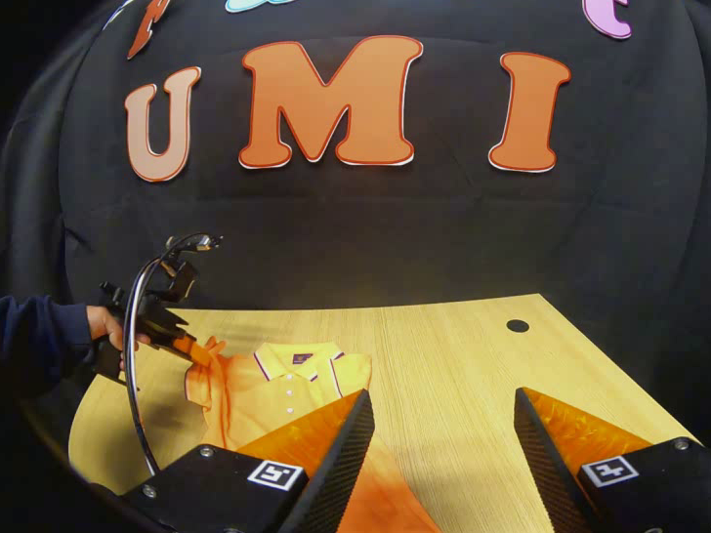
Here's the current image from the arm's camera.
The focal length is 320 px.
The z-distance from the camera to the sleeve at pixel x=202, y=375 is 45.1 cm.
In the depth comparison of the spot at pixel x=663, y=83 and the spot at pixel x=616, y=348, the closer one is the spot at pixel x=663, y=83.
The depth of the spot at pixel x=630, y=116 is 44.9 cm.
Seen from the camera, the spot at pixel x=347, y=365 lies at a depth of 53.3 cm.
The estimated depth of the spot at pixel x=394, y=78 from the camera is 48.9 cm.
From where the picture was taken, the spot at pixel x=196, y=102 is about 52.2 cm away.
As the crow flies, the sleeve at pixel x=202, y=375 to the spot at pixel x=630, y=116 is 107.9 cm.
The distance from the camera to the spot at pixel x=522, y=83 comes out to 46.6 cm.
